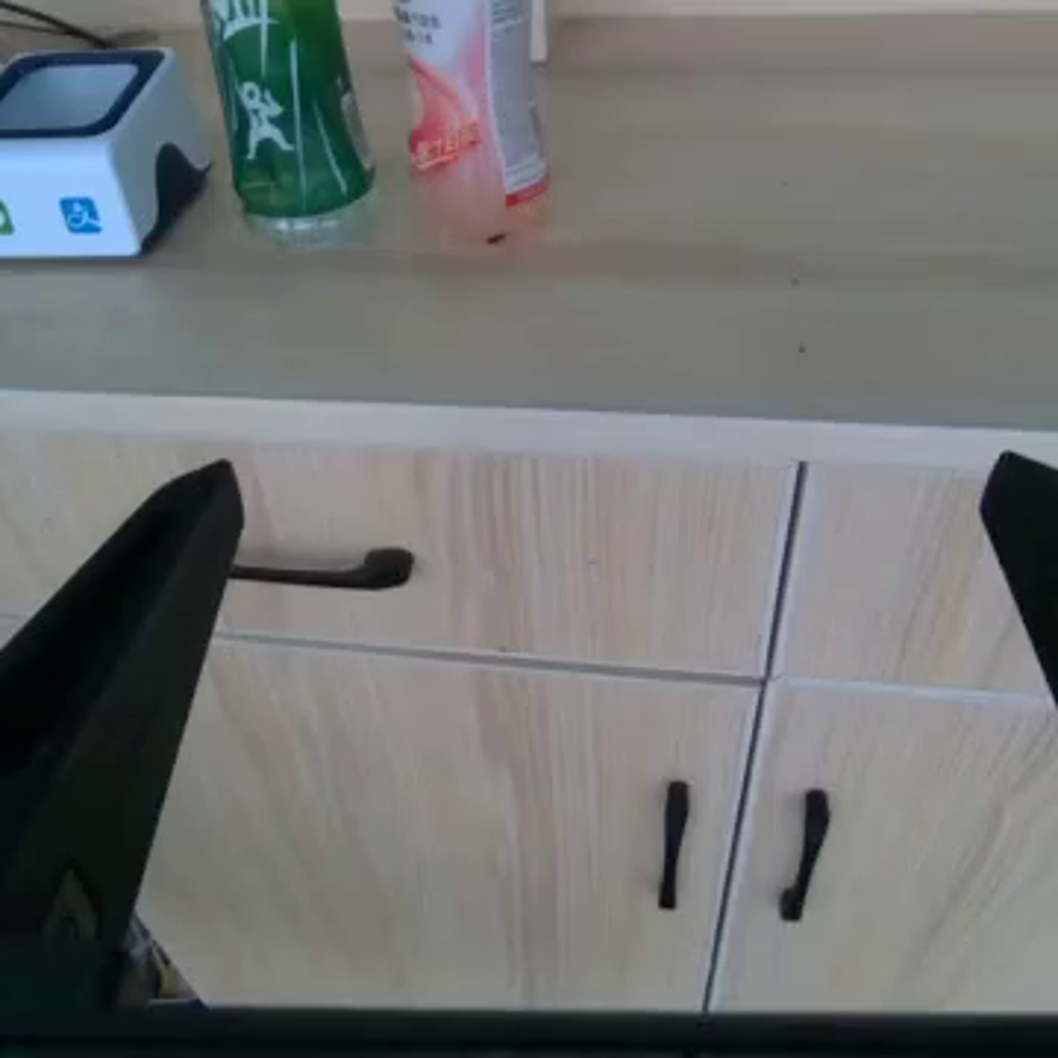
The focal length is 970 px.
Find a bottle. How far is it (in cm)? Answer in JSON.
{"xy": [477, 151], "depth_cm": 42.9}
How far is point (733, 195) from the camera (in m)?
0.495
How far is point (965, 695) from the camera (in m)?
0.474
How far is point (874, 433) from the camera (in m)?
0.358
